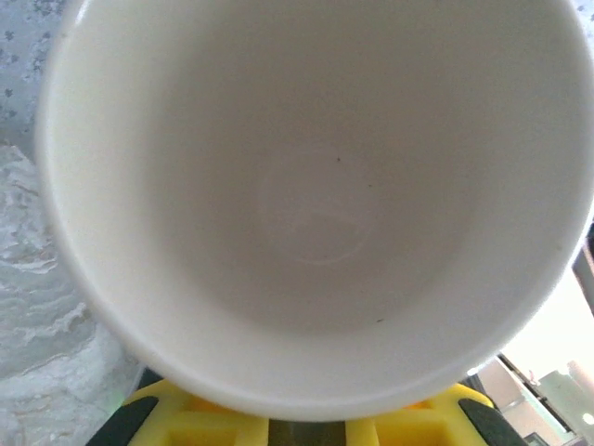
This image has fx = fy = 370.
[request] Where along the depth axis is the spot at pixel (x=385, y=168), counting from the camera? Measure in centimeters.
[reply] approximately 12.4 cm
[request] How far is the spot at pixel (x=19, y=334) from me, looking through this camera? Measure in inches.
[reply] approximately 14.7 in
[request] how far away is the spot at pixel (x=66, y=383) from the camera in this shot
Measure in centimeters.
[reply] approximately 38.6 cm
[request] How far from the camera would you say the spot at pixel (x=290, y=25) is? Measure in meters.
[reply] approximately 0.087 m
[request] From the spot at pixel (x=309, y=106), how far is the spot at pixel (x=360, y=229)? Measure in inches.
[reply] approximately 1.9 in
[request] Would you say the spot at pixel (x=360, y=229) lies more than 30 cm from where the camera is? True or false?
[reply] false
